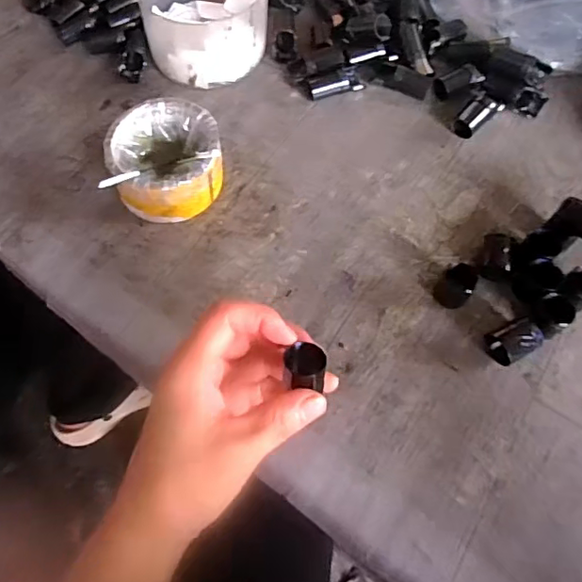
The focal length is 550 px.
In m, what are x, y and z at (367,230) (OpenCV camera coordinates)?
(0.056, -0.049, 0.423)

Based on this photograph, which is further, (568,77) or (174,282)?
(568,77)

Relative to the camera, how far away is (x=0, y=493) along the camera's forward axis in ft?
3.42

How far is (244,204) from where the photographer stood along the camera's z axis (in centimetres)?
42.6

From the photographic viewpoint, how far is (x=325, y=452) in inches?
14.16

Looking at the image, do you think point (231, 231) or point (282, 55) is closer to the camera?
point (231, 231)

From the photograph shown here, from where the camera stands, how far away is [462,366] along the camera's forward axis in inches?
15.29

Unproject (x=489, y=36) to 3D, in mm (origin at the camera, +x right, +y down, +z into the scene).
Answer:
(177, -231, 479)

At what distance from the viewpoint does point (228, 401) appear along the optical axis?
1.096 feet

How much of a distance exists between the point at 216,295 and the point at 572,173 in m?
0.30

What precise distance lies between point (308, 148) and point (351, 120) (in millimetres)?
48

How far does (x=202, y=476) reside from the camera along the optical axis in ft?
0.94

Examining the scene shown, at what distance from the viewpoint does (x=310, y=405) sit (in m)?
0.30

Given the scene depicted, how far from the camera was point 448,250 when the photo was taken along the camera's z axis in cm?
42.2

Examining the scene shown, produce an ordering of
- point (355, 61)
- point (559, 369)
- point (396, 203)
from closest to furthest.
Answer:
point (559, 369) → point (396, 203) → point (355, 61)

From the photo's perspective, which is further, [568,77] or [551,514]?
[568,77]

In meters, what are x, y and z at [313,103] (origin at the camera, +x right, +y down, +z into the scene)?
(0.018, -0.168, 0.467)

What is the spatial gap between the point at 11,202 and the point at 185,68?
0.19 meters

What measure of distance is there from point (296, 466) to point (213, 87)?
12.54 inches

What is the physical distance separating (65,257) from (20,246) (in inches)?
1.48

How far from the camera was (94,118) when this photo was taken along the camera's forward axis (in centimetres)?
45.5

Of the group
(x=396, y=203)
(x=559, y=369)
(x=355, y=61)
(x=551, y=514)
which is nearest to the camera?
(x=551, y=514)
